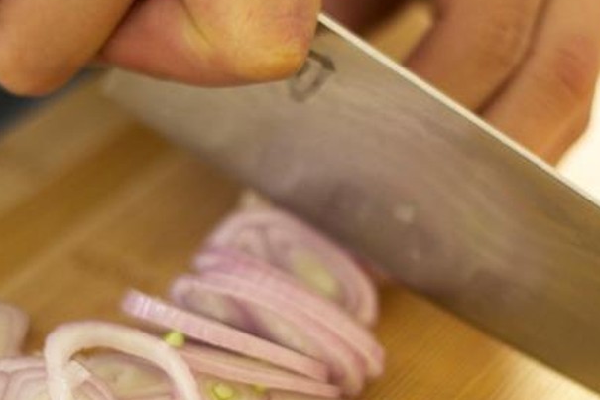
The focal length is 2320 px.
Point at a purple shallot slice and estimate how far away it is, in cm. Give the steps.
Location: (217, 333)
Edge pixels: (122, 300), (326, 372)
Size in pixels = √((326 - 122)² + (372 - 300)²) = 216 px
True size ≈ 4.7 cm
Distance from the camera = focal length · true size / size in pixels = 2320 · 4.7 / 216 = 50.5 cm
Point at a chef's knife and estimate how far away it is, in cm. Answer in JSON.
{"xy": [524, 257], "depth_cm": 50.6}
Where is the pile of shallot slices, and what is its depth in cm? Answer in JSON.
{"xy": [149, 397], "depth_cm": 49.2}
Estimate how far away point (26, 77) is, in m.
0.492
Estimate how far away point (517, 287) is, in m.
0.513
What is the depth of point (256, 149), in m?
0.534
